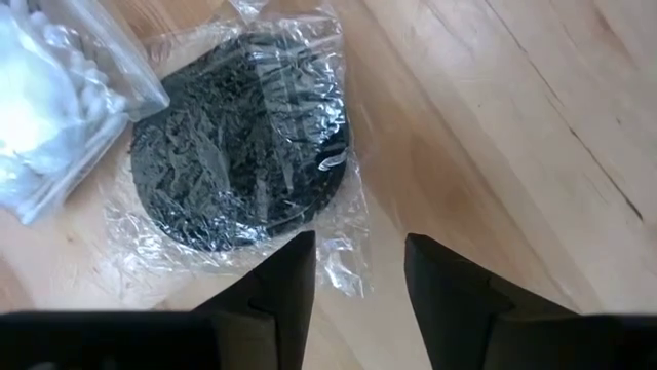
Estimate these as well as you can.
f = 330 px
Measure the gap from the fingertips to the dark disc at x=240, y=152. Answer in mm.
Around 56 mm, I'd say.
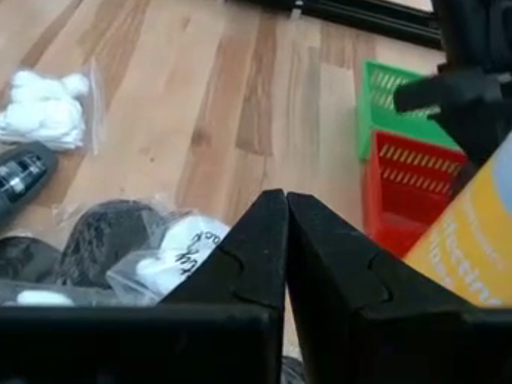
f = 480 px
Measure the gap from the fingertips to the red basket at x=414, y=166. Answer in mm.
Around 398 mm, I'd say.
